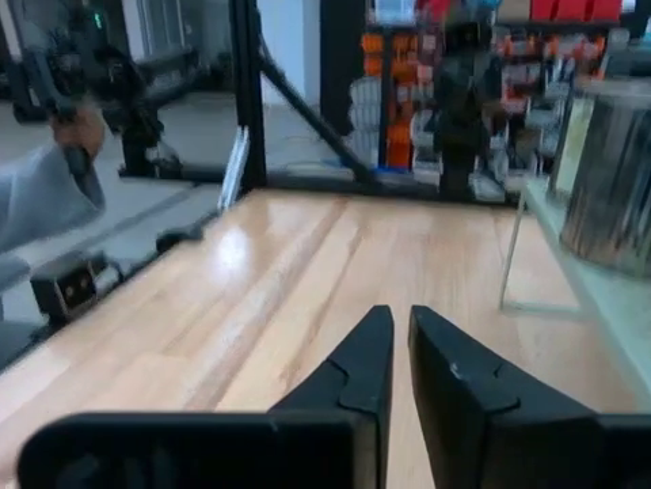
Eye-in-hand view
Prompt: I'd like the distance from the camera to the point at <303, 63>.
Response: 444.4 cm

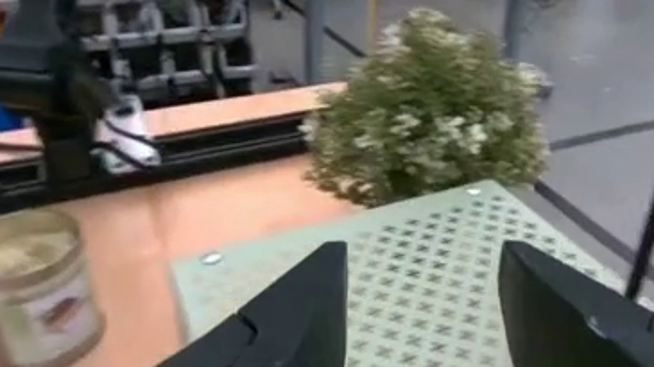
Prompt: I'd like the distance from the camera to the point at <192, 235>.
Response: 55.9 cm

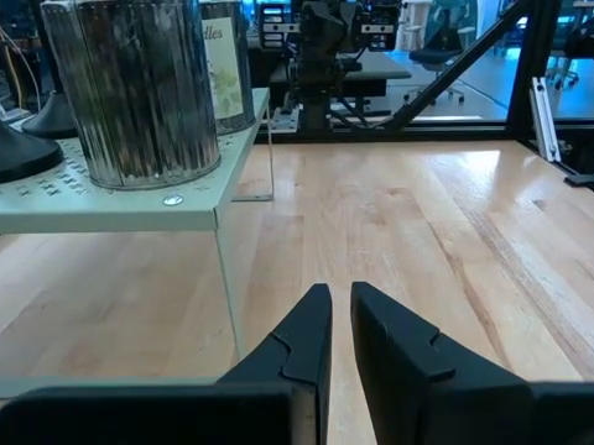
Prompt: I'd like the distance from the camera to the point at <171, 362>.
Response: 28.6 cm

